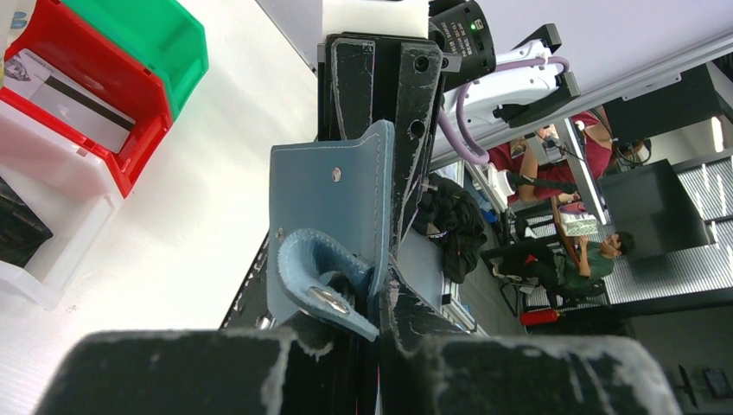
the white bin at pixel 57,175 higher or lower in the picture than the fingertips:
higher
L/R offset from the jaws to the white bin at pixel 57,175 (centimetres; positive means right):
-28.8
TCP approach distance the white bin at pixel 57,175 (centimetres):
16.3
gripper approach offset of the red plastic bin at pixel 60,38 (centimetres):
28.6
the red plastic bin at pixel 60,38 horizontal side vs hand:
left
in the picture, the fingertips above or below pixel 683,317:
above
